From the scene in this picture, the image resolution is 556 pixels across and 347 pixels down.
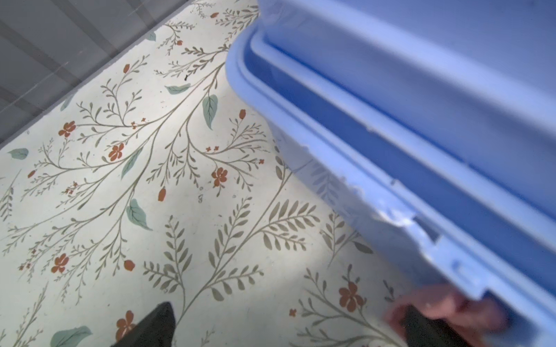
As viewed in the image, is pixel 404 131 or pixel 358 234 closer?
pixel 404 131

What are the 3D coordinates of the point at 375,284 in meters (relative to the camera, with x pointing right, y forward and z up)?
(0.053, 0.122, -0.056)

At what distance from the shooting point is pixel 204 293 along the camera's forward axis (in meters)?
0.146

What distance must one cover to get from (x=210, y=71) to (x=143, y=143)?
0.083 metres

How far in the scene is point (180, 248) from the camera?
16.2cm

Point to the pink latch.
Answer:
[450, 306]

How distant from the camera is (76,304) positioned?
169 millimetres

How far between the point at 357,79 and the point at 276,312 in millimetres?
120

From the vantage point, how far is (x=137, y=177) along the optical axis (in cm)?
19.6

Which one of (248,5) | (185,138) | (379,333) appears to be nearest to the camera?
(379,333)

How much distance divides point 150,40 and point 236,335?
0.900 feet

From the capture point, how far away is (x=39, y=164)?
9.25 inches

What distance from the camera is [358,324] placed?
0.118 meters

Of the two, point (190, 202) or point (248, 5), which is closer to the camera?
point (190, 202)

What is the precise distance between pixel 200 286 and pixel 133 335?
76 mm

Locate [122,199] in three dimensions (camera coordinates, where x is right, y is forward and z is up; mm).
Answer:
(-122, 191, -20)

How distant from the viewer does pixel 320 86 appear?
0.075 meters

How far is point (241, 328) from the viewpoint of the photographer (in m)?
0.133
